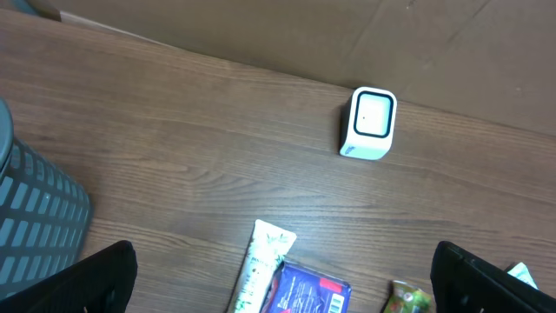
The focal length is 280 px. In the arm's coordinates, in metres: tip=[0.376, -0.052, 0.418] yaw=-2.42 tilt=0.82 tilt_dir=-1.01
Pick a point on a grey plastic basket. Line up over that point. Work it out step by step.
Grey plastic basket: pixel (45, 203)
Where the gripper would land: (237, 258)
Offset right in the picture ≈ -0.233 m
Offset up in the picture ≈ 0.057 m
Picture right, in the arm's axes = (cos(yaw), sin(yaw)) = (cos(-2.42), sin(-2.42)) = (-0.751, -0.661)
Picture up, in the arm's axes = (-sin(yaw), cos(yaw)) = (0.661, -0.751)
Move = offset right × picture right + offset up × picture up = -0.233 × (-0.751, -0.661) + 0.057 × (0.661, -0.751) = (0.213, 0.111) m
New position = tip + move = (0.376, -0.052) + (0.213, 0.111) = (0.589, 0.059) m
Length of the move = √(0.213² + 0.111²) = 0.240 m
Lined up to begin with (within 0.02 m)? 0.240 ≥ 0.02, so no
